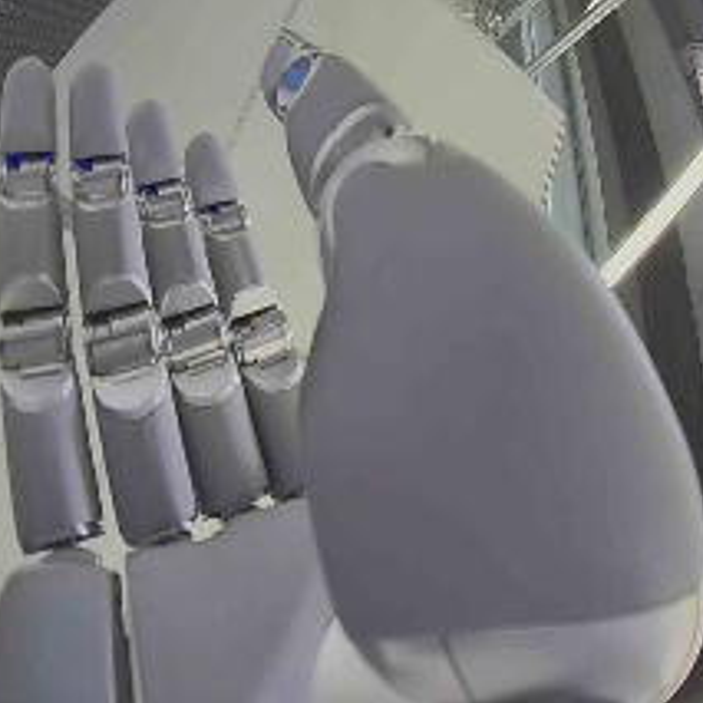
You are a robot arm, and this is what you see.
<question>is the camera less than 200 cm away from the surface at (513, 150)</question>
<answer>yep</answer>
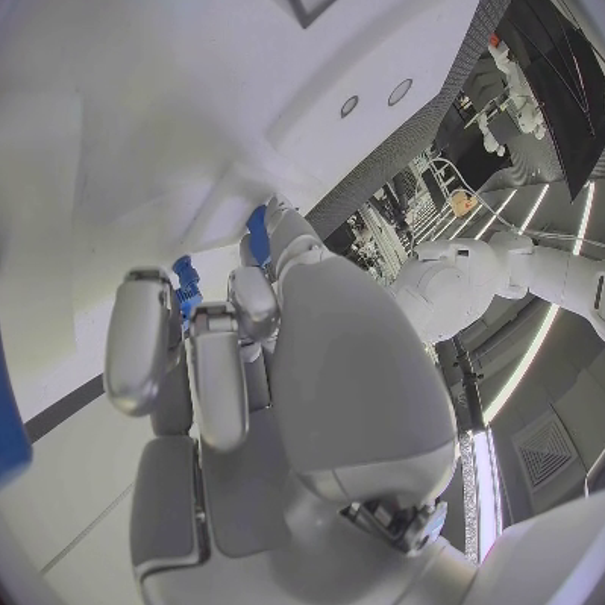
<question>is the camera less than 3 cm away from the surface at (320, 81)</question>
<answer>nope</answer>
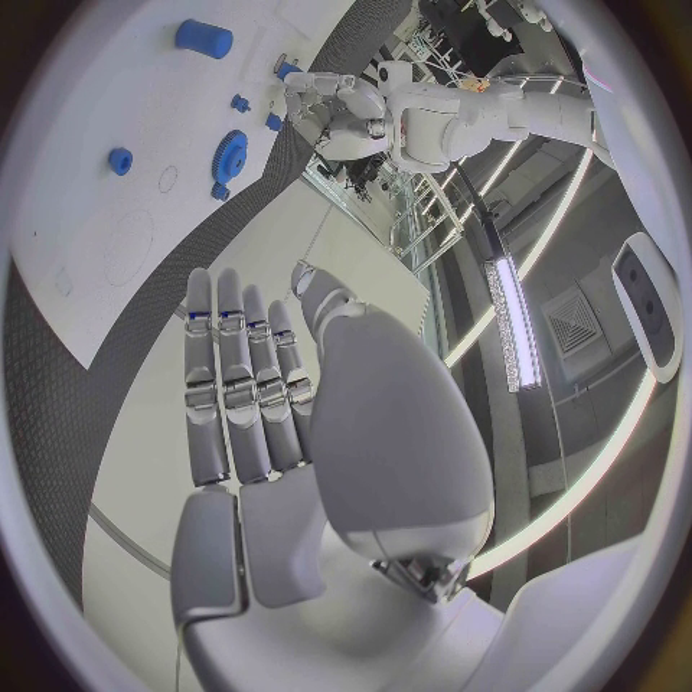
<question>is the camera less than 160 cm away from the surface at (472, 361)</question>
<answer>nope</answer>
